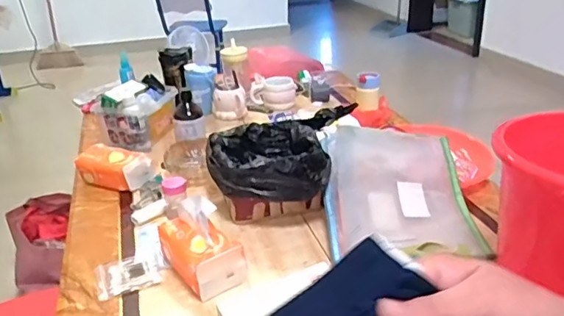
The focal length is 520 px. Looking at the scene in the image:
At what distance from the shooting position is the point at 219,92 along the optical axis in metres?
1.480

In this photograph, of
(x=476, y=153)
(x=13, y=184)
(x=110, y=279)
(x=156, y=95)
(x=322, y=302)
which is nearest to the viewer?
(x=322, y=302)

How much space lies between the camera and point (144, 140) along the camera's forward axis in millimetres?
1326

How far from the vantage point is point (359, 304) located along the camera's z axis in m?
0.280

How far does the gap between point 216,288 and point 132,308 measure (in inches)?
5.16

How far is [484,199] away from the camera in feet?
3.474

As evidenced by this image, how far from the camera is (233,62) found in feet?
5.530

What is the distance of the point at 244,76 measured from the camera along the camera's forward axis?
5.419 feet

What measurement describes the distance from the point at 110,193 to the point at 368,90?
723 millimetres

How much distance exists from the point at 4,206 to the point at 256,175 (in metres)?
1.468

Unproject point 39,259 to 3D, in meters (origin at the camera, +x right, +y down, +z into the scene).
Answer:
(-0.647, 0.270, 1.399)

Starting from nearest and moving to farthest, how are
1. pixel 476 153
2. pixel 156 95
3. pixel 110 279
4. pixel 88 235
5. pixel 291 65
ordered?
pixel 110 279 → pixel 88 235 → pixel 476 153 → pixel 156 95 → pixel 291 65

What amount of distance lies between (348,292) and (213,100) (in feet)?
4.139

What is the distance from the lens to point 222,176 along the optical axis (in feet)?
3.264

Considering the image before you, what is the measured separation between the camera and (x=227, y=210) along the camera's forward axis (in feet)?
3.505

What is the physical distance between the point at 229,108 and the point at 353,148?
508mm

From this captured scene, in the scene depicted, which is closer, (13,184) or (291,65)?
(291,65)

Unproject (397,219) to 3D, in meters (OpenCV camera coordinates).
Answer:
(0.210, 0.112, 0.957)

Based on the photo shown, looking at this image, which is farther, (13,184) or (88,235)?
(13,184)

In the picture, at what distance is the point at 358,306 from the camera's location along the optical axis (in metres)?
0.280

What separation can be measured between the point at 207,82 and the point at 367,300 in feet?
4.168

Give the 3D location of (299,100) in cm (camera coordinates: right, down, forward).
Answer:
(5.5, -18.2, 165.5)
